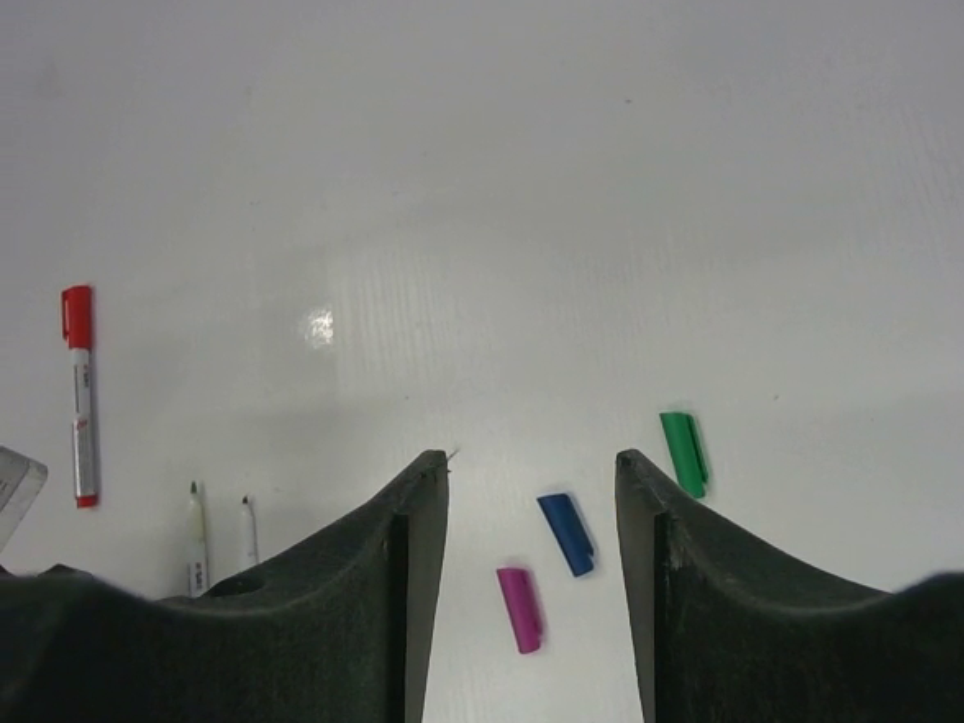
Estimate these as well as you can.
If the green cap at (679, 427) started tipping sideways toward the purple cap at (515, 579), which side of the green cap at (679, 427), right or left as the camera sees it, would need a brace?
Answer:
left
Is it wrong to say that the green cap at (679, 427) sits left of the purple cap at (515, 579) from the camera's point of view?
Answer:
yes
